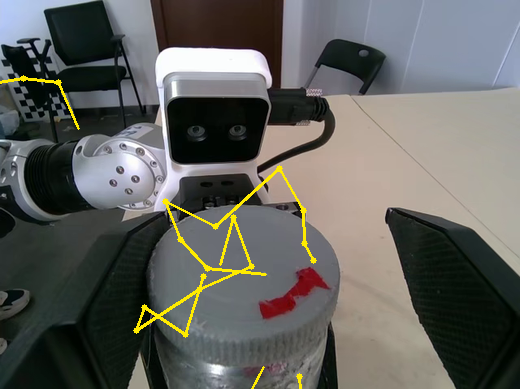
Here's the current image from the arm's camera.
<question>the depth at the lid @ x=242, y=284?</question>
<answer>About 7 centimetres.</answer>
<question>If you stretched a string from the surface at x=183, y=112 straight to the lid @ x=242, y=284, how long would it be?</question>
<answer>About 8 centimetres.</answer>
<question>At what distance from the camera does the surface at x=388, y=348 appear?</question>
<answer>About 24 centimetres.</answer>
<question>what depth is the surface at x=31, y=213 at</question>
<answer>About 24 centimetres.</answer>
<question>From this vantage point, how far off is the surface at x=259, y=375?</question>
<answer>About 7 centimetres.</answer>
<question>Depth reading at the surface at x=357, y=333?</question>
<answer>About 25 centimetres.</answer>
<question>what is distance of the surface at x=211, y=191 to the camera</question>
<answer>About 14 centimetres.</answer>
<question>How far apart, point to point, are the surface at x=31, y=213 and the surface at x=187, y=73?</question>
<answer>About 19 centimetres.</answer>
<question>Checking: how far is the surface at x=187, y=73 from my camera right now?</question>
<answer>About 12 centimetres.</answer>
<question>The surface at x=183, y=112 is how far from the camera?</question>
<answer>About 12 centimetres.</answer>
